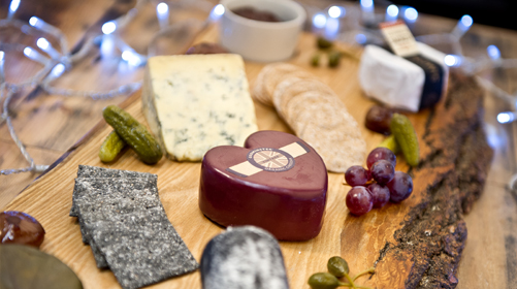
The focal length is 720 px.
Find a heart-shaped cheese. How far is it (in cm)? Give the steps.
Pixel: (266, 186)
Opposite edges: (201, 175), (326, 195)
Apparent span = √((326 - 201)² + (195 - 175)²) = 127 px
True span ≈ 8.5 cm
Distance from the camera = focal length × true span / apparent span = 720 × 8.5 / 127 = 48.2 cm
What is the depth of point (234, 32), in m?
0.703
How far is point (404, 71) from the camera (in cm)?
64.4
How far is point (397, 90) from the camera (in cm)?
65.6
